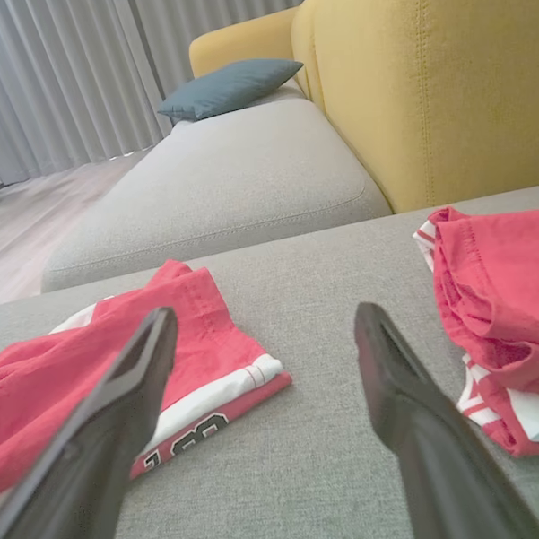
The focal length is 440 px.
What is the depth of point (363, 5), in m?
0.630
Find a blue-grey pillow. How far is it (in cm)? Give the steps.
Pixel: (221, 92)
Edge pixels: (167, 115), (295, 61)
Span in pixels = sqrt((295 - 167)^2 + (115 - 61)^2) = 139 px
True span ≈ 55.2 cm
Depth = focal length * true span / span in pixels = 440 * 55.2 / 139 = 174.7 cm
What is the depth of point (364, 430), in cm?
21.0
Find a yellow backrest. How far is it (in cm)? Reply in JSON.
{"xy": [484, 40], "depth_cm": 45.9}
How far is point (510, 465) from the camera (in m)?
0.180
